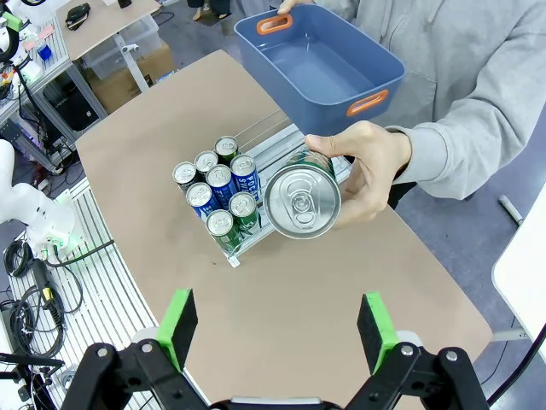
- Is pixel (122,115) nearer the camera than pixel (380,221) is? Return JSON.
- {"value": false}
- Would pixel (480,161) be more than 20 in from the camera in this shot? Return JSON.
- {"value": false}
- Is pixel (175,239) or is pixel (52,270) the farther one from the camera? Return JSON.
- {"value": "pixel (52,270)"}
